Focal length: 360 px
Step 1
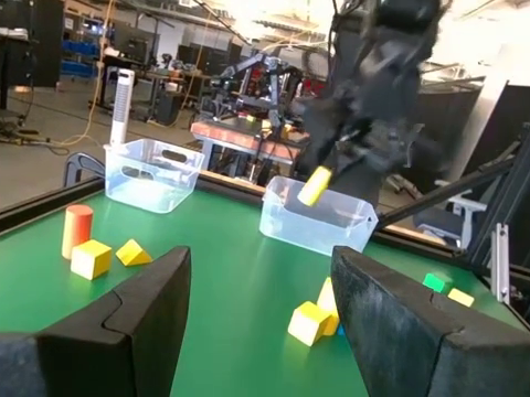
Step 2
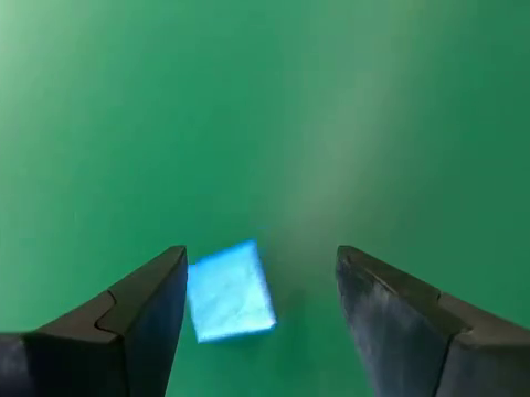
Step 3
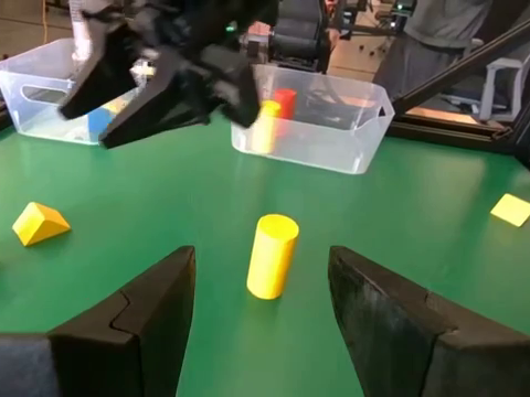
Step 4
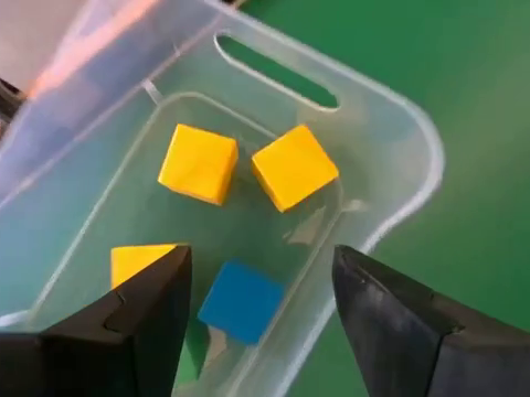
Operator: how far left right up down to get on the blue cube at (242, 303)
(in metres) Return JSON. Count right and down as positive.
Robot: {"right_m": -0.006, "down_m": 0.035}
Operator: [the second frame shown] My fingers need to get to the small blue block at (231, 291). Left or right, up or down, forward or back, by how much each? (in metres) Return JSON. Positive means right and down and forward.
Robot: {"right_m": -0.011, "down_m": 0.021, "forward_m": 0.016}
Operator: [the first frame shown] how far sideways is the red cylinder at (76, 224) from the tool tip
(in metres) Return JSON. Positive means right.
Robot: {"right_m": -0.192}
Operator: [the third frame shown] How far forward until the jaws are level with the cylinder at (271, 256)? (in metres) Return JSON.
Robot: {"answer_m": 0.123}
